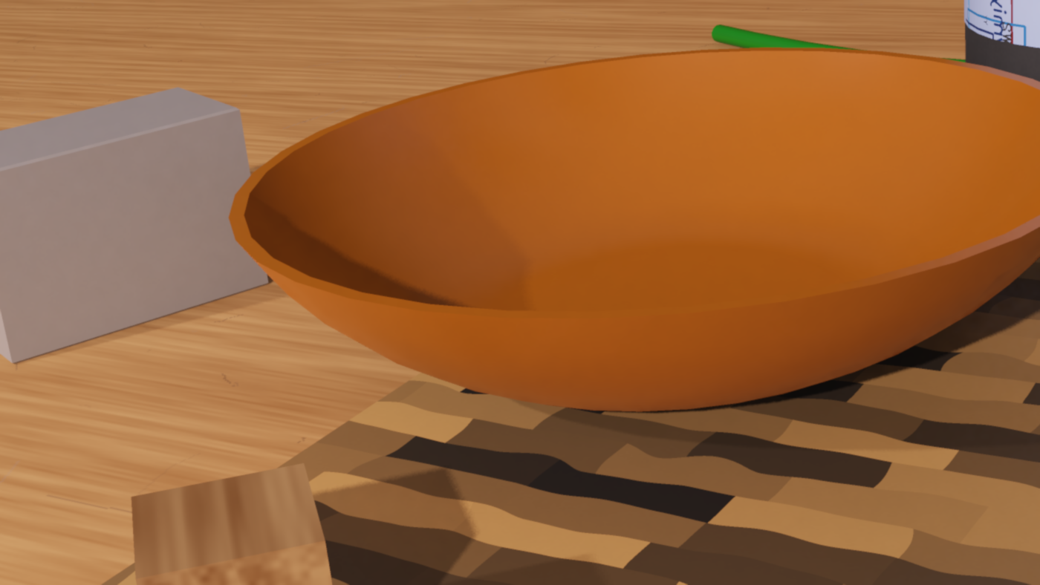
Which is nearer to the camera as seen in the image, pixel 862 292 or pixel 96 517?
pixel 862 292

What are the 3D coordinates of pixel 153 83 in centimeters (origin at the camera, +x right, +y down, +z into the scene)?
(-13.0, -7.4, 62.9)

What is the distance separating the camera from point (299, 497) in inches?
10.00

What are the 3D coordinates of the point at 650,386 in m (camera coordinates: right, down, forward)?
(0.022, 0.016, 0.294)

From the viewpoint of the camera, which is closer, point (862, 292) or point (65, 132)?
point (862, 292)

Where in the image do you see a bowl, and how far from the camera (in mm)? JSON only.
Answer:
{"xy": [660, 221], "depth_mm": 411}

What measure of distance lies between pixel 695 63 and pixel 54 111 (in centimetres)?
26.7

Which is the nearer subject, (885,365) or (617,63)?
(885,365)

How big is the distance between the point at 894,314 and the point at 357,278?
12.5 centimetres

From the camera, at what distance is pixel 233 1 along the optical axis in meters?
0.76

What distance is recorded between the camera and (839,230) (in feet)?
1.29

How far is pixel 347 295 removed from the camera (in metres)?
0.30

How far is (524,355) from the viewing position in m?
0.29

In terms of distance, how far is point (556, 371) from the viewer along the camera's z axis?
11.46 inches

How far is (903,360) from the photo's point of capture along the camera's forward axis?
338 millimetres

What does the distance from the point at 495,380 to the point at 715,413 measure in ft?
0.15

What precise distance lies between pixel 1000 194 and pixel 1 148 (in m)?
0.21

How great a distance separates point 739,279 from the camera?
14.81 inches
